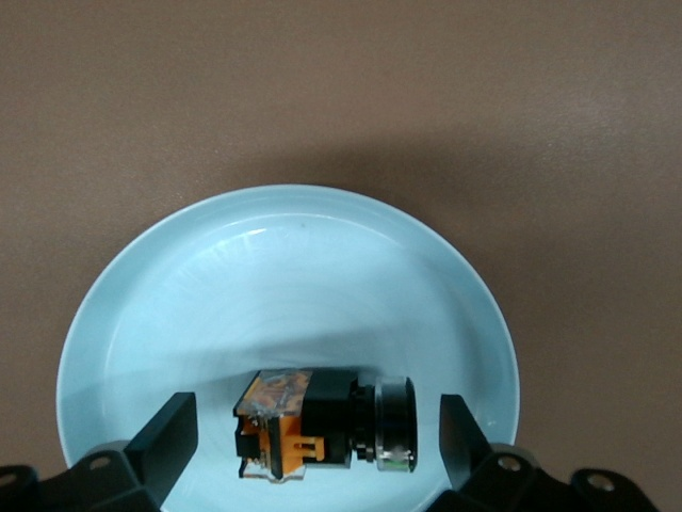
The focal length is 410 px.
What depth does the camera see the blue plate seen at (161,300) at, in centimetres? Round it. roughly 17 centimetres
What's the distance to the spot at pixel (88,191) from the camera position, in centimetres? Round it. roughly 17 centimetres
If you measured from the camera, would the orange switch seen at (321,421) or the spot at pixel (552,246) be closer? the orange switch seen at (321,421)
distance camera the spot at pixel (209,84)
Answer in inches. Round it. roughly 6 inches
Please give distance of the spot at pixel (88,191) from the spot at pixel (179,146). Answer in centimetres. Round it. roughly 4 centimetres
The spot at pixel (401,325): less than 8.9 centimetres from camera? no
